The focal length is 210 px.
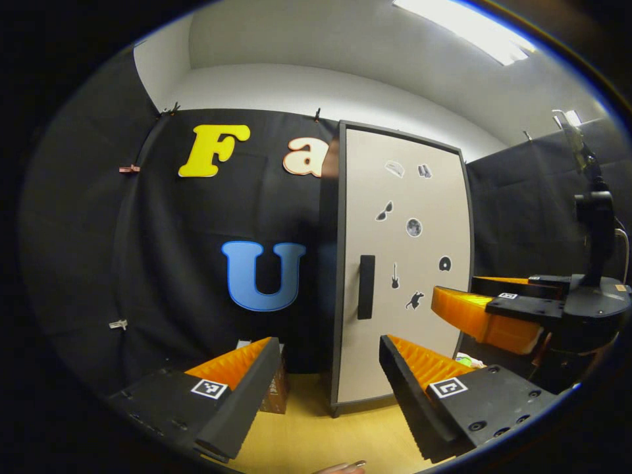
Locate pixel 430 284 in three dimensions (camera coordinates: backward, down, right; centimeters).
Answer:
(-46.9, 13.7, 29.1)

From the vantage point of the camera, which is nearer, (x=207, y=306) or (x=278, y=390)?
(x=278, y=390)

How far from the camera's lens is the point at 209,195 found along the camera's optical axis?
82.3 centimetres

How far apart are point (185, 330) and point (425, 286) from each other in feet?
3.098

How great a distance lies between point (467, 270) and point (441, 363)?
541 millimetres

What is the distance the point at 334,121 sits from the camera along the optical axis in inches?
41.96

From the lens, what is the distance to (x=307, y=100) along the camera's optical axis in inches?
42.57

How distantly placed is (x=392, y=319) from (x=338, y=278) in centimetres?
18.6

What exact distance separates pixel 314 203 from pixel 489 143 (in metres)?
2.248

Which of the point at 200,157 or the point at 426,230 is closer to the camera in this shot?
the point at 426,230

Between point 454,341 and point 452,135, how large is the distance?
5.961 ft

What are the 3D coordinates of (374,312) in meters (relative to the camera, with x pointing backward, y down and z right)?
(-0.444, 0.198, 0.134)

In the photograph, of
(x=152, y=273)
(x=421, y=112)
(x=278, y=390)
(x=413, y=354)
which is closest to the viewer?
(x=413, y=354)

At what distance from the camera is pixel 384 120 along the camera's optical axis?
1.201 m

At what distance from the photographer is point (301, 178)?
93.9cm

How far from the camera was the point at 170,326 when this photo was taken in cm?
69.5

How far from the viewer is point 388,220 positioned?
468 mm

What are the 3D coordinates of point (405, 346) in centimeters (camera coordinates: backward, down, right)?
(-11.7, 8.6, 6.1)

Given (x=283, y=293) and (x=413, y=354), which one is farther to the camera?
(x=283, y=293)

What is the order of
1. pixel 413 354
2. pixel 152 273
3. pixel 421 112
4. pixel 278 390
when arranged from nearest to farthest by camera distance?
pixel 413 354 < pixel 278 390 < pixel 152 273 < pixel 421 112

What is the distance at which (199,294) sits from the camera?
2.492 ft

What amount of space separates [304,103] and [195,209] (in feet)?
3.144

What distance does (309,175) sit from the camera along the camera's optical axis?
3.126ft
